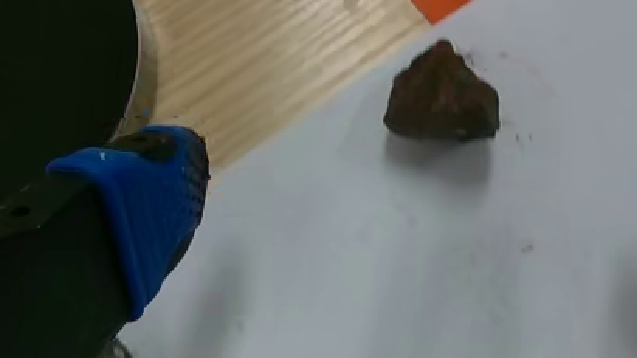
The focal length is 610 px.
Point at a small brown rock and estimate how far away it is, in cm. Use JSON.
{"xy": [439, 99], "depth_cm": 13.2}
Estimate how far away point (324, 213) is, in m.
0.145
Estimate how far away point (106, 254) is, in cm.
9.0
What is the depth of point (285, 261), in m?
0.142
